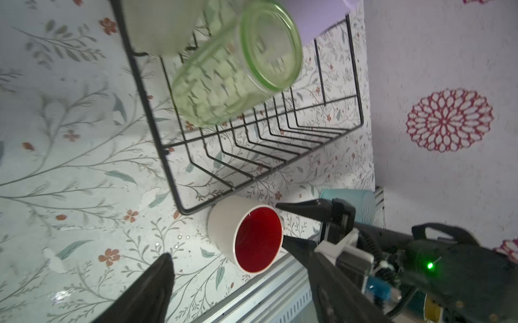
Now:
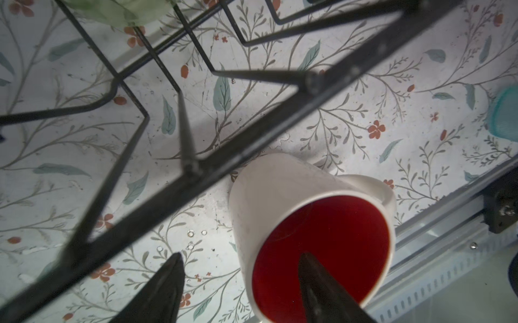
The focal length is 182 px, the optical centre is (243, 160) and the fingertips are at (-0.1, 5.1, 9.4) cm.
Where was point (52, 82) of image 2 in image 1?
[142, 131]
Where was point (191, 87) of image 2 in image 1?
[206, 154]
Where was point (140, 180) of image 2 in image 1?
[163, 194]
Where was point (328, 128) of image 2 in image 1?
[259, 189]
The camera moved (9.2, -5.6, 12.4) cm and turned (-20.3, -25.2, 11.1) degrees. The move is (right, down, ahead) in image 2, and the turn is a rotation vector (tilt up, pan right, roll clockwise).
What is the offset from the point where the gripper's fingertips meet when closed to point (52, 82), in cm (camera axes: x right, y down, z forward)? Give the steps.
Same point in image 1: (142, 131)
Lens distortion: small
Corrected for the turn = (142, 131) rotated by (20.3, 25.2, -11.1) degrees = (216, 80)
Shift in x = 216 - 52 = 164 px
Pixels from centre = 216 - 243 = -27 px
Depth = (focal length * move right - pixels from centre * move ahead) / shift = (182 * 9.2 - (-27) * 12.4) / 164 = (1674.4 - (-334.8)) / 164 = 2009.2 / 164 = 12.3 cm
Right of the camera ~ -13.0 cm
Down from the camera ~ -4.9 cm
From the fingertips = (right, down, depth) - fingertips = (-13.0, -4.9, 12.3) - (-0.1, 5.1, 9.4) = (-12.9, -10.0, 2.9) cm
Between the fingers? no
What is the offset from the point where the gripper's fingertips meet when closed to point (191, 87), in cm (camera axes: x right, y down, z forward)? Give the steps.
Same point in image 1: (206, 154)
Lens distortion: small
Corrected for the turn = (206, 154) rotated by (20.3, 25.2, -11.1) degrees = (281, 85)
Shift in x = 281 - 191 = 90 px
Pixels from centre = 281 - 243 = 38 px
Depth = (focal length * move right - pixels from centre * move ahead) / shift = (182 * 9.2 - 38 * 12.4) / 90 = (1674.4 - 471.2) / 90 = 1203.2 / 90 = 13.4 cm
Right of the camera ~ -3.8 cm
Down from the camera ~ -5.0 cm
From the fingertips = (right, down, depth) - fingertips = (-3.8, -5.0, 13.4) - (-0.1, 5.1, 9.4) = (-3.7, -10.1, 4.0) cm
Between the fingers? no
